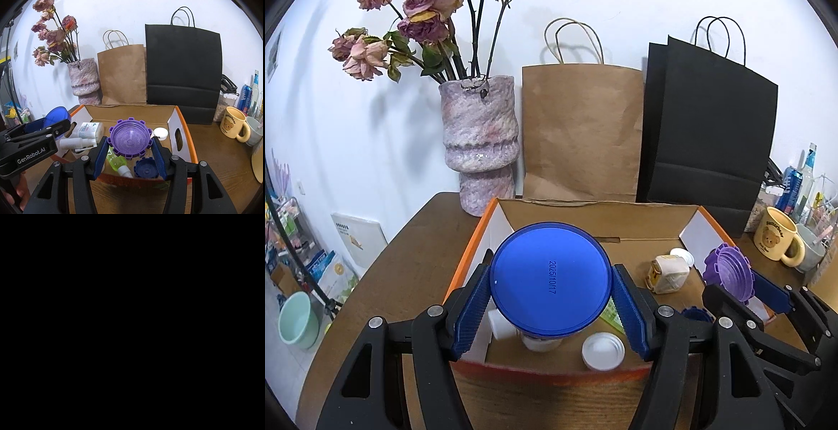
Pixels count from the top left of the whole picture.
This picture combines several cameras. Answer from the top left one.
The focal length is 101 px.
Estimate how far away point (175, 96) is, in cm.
28.9
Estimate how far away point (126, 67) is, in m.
0.34
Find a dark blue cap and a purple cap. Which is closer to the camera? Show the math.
Dark blue cap: pixel (146, 170), depth ≈ 18.3 cm
Purple cap: pixel (130, 139), depth ≈ 12.1 cm
Depths: 12.1 < 18.3
Closer to the camera: purple cap
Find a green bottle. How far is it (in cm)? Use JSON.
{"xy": [116, 162], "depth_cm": 18.0}
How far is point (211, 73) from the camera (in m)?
0.21
